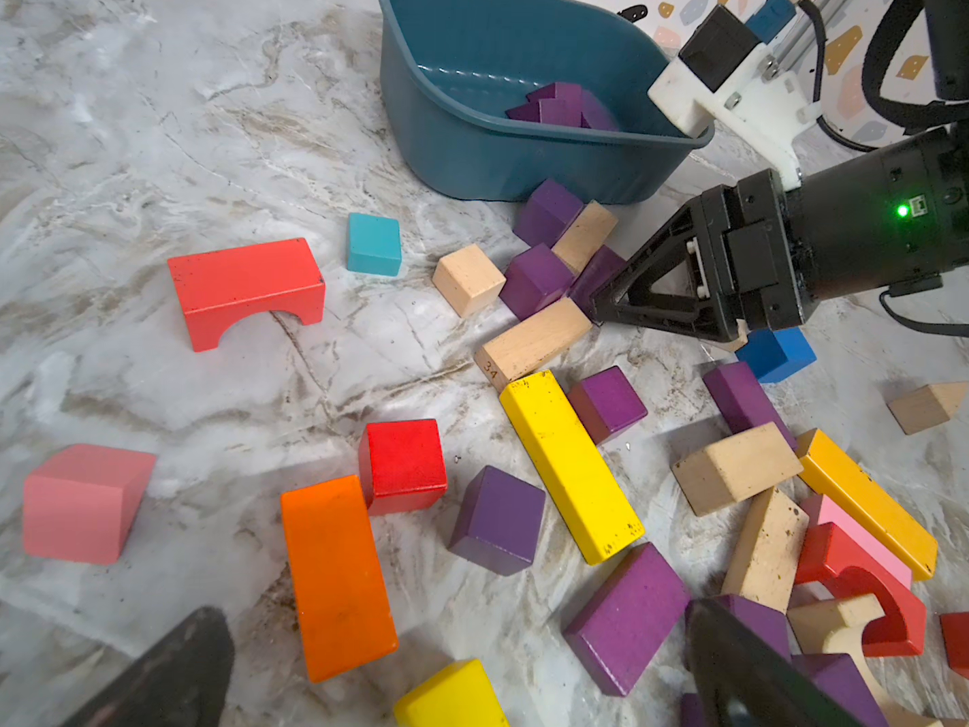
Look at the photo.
Is the orange block located at (339,580) sitting left or right of the fingertips?
left

So how far away from us is the orange block located at (339,580) in this picture? (Unit: cm)
around 16 centimetres

